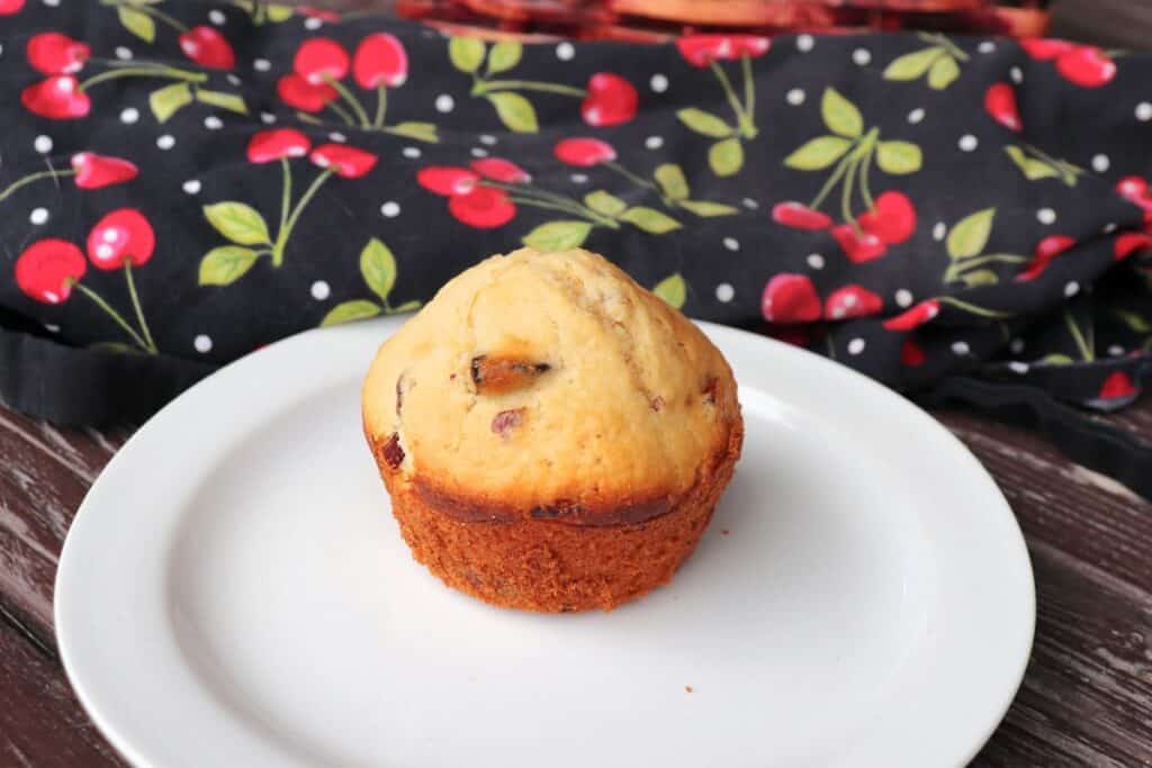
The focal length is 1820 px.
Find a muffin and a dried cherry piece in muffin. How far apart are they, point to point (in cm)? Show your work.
Muffin: pixel (549, 432), depth ≈ 34.4 cm
Dried cherry piece in muffin: pixel (504, 373), depth ≈ 34.5 cm
Difference in the image plane ≈ 1.4 cm
Depth difference = 34.5 - 34.4 = 0.1 cm
Total distance = √(difference in the image plane² + depth difference²) = √(1.4² + 0.1²) = 1.4 cm
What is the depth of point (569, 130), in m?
0.489
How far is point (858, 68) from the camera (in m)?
0.496
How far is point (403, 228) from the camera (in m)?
0.429
